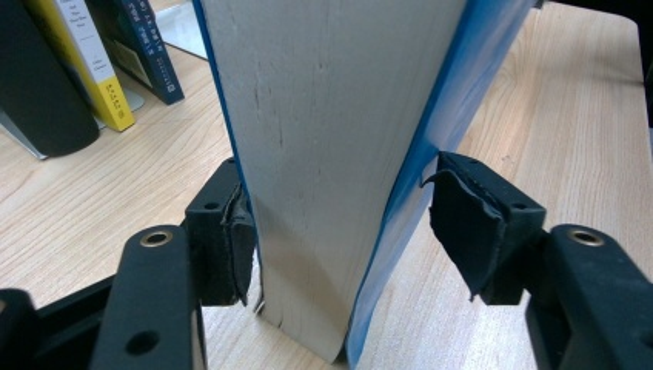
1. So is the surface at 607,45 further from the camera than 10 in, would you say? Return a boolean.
True
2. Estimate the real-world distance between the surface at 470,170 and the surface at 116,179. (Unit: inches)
8.3
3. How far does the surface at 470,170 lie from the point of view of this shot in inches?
3.5
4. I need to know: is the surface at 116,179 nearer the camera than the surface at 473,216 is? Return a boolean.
False
